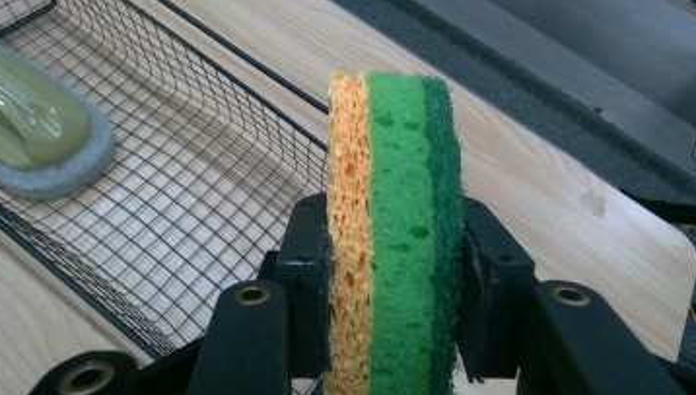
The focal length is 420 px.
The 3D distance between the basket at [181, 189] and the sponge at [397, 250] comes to 26.3 centimeters.
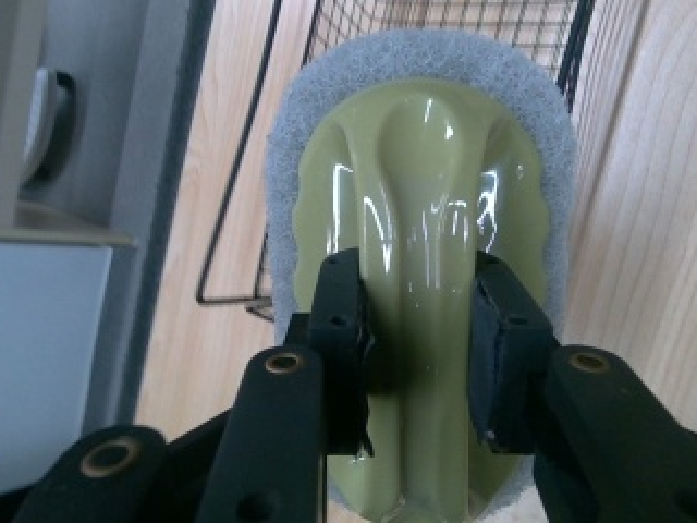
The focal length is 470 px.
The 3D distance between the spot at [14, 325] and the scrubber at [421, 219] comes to 138.5 centimeters.
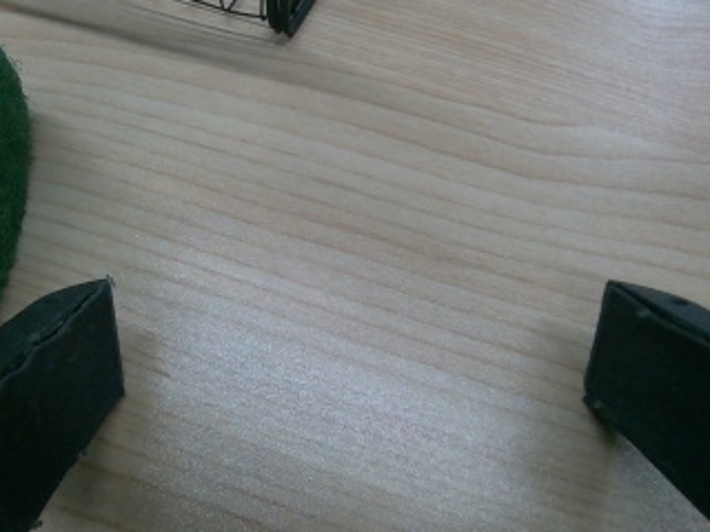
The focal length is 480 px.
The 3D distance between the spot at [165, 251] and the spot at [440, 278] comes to 6.2 centimeters.
